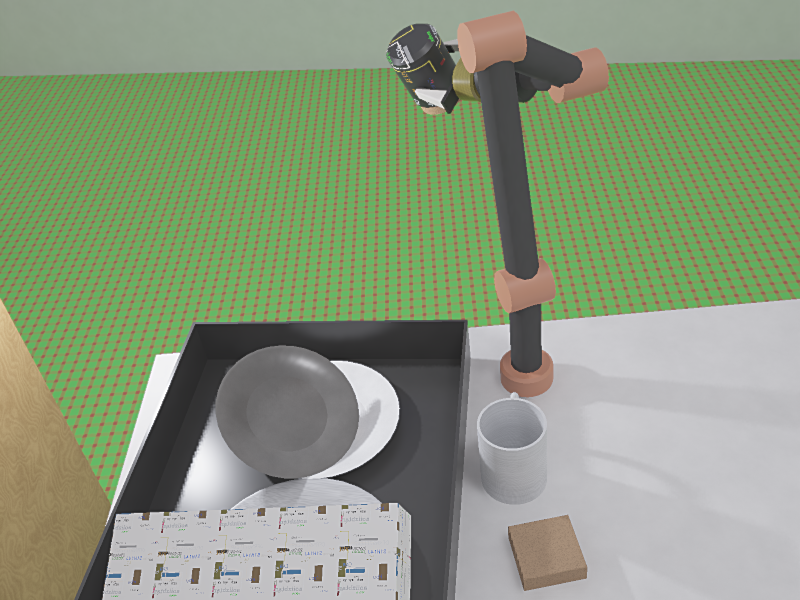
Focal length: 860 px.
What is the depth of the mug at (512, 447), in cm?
103.0
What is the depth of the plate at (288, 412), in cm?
112.0
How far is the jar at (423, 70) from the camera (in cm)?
116.3
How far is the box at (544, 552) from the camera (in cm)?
96.4
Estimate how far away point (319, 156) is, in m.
3.152
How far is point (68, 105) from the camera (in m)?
3.716
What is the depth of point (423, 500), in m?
1.061
